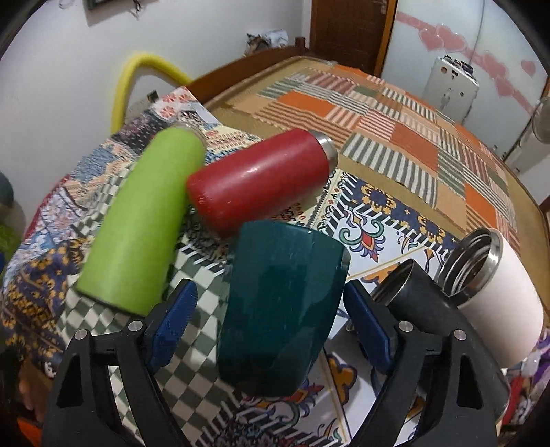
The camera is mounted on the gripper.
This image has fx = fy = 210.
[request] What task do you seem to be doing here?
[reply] You seem to be reaching to pick up the dark teal container between your gripper fingers.
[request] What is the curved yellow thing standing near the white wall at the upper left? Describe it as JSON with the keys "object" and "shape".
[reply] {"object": "yellow tube-like object", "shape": "arch"}
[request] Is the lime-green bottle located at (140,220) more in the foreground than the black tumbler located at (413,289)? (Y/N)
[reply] N
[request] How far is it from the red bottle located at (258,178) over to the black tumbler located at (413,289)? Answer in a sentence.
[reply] A straight line from the red bottle located at (258,178) to the black tumbler located at (413,289) would be 120 millimeters long.
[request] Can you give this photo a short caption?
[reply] Colorful cylindrical containers on patterned fabric
